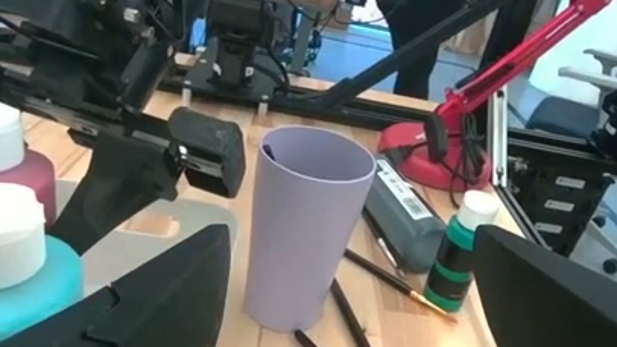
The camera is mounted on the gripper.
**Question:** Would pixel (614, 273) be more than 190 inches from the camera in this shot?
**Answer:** No

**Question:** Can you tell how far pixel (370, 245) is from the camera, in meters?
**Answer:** Approximately 0.463 meters

